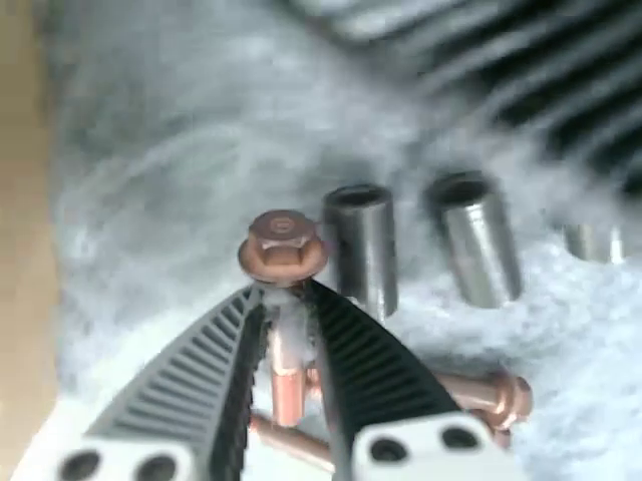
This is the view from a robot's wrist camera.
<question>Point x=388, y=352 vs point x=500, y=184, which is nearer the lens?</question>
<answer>point x=388, y=352</answer>
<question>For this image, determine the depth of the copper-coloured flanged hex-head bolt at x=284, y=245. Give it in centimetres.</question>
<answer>10.6cm</answer>
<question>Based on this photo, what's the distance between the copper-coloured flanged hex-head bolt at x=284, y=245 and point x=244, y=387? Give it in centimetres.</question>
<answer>3.3cm</answer>
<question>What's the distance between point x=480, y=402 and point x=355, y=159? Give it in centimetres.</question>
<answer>9.3cm</answer>
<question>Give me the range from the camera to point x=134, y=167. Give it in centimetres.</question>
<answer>11.7cm</answer>
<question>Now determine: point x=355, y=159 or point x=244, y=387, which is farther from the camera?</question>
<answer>point x=355, y=159</answer>
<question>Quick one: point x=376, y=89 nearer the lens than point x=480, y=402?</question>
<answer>yes</answer>
